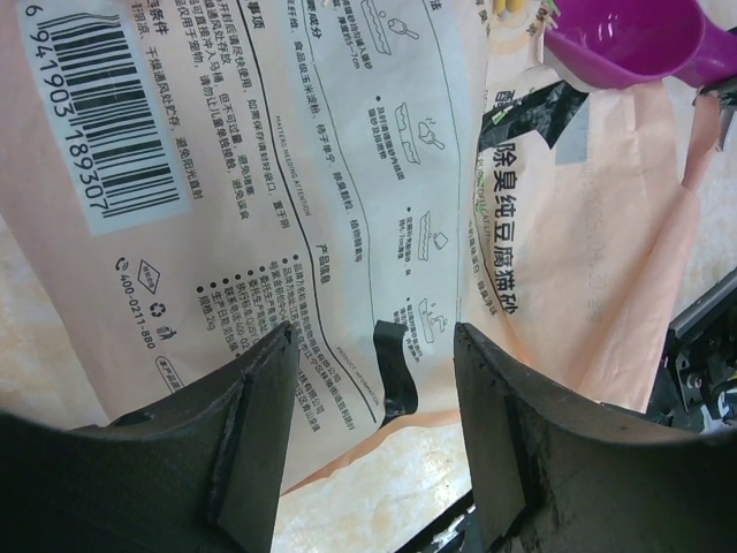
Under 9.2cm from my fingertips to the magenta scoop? No.
